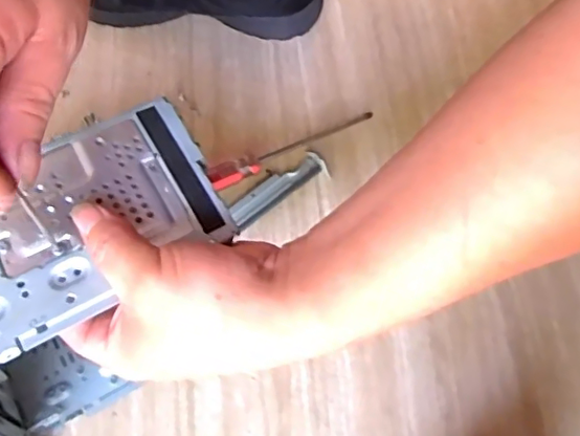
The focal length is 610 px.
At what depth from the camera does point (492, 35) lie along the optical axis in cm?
58.4

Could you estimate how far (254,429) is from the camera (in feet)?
1.504

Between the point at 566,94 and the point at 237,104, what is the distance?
14.26 inches

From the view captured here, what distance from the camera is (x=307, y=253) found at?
10.86 inches

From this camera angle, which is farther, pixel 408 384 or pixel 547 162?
pixel 408 384

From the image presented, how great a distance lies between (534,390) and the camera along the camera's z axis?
485mm

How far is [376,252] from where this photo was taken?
25.2cm

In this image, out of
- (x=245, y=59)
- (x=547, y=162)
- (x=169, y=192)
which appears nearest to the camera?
(x=547, y=162)

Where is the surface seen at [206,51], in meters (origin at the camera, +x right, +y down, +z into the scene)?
(-0.081, -0.162, 0.573)

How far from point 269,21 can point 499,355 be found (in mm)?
344

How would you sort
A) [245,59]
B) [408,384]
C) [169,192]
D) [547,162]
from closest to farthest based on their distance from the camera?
1. [547,162]
2. [169,192]
3. [408,384]
4. [245,59]

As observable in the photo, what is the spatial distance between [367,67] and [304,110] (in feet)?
0.265

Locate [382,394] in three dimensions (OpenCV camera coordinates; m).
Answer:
(0.066, 0.127, 0.472)

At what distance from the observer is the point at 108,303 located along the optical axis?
11.39 inches

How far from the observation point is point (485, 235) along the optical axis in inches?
9.50

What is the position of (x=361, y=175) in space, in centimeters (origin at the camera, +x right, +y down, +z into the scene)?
(6.0, -3.9, 53.0)

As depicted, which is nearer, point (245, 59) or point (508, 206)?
point (508, 206)

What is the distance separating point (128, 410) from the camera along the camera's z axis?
45.4 cm

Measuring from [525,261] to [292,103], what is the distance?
0.337 meters

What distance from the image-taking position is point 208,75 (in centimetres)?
56.5

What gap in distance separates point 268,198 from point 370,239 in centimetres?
26.0

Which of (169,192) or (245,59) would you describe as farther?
(245,59)

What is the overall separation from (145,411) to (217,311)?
9.05 inches
